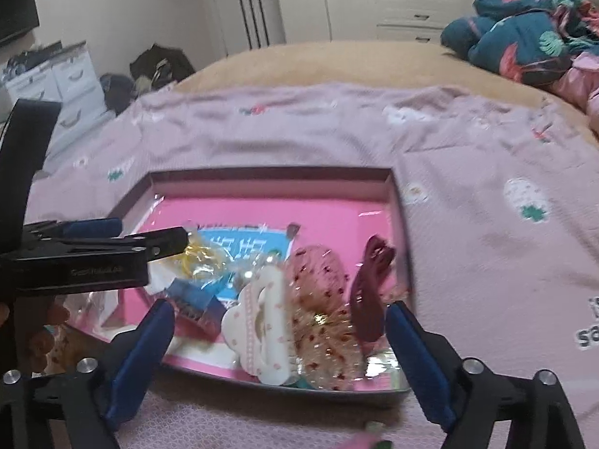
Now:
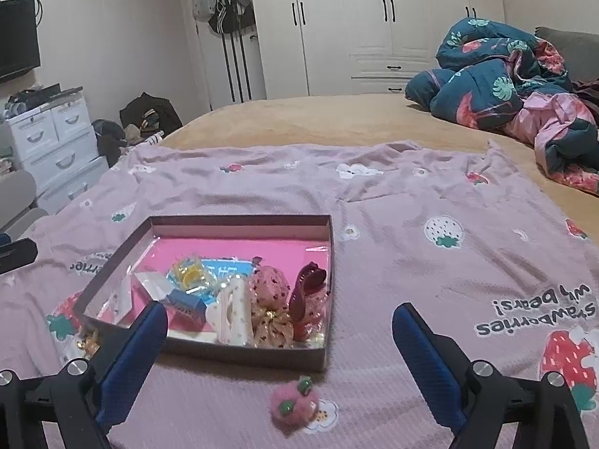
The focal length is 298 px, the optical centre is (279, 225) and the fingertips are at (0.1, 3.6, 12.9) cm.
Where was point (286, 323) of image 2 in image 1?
[347, 338]
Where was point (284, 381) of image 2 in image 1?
[344, 427]
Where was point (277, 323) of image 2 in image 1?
[332, 337]
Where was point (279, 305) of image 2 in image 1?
[335, 306]
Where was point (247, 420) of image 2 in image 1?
out of view
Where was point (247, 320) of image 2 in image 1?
[288, 336]
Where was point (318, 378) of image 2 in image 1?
[390, 419]
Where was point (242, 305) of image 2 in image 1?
[279, 313]
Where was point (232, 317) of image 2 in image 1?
[264, 332]
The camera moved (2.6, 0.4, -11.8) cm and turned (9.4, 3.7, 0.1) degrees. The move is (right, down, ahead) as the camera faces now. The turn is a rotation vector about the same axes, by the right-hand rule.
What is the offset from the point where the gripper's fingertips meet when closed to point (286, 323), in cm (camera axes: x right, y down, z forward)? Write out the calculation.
Same point in image 1: (347, 338)
Lens distortion: small
Without the rotation = (347, 338) rotated by (-9.4, -3.7, -0.1) degrees = (332, 396)
Parallax in y = 396 - 323 = 73 px
Pixels from centre = 396 - 225 = 171 px
Depth = (focal length * move down - pixels from centre * move ahead) / parallax = (298 * 0.4 - 171 * (-11.8)) / 73 = (119.2 - (-2017.8)) / 73 = 2137 / 73 = 29.3 cm
Right of the camera: about 0.7 cm
Down from the camera: about 10.0 cm
Offset = (right, down, depth) - fingertips = (0.7, 10.0, 29.3) - (0.1, 3.6, 12.9) = (0.6, 6.4, 16.4) cm
Between the fingers? no
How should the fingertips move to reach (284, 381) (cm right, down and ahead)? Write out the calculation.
Same point in image 1: (344, 427)
Lens distortion: too large to triangulate
Estimated depth: about 24.9 cm
Right of the camera: about 0.5 cm
Down from the camera: about 14.4 cm
Offset = (right, down, depth) - fingertips = (0.5, 14.4, 24.9) - (0.1, 3.6, 12.9) = (0.4, 10.8, 12.0) cm
Between the fingers? no
